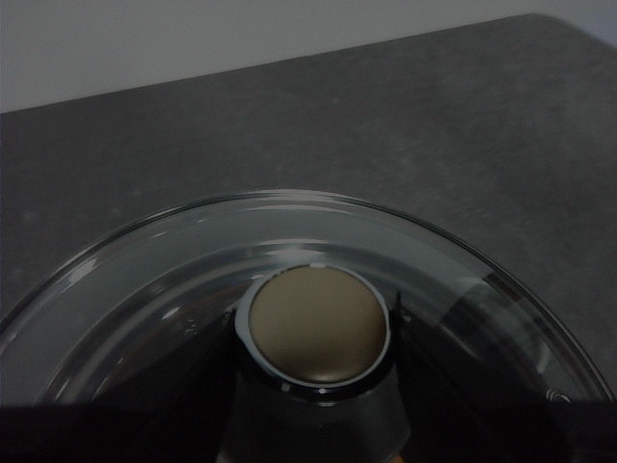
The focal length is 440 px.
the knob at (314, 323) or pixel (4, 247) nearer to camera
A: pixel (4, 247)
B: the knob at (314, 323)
B
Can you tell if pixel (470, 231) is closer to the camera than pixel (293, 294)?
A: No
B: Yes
A
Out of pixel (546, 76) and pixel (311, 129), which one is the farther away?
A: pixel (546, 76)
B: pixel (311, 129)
A
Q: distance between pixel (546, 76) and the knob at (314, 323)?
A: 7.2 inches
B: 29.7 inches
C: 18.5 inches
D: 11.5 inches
B
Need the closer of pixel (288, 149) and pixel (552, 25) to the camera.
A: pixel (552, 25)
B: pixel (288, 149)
B
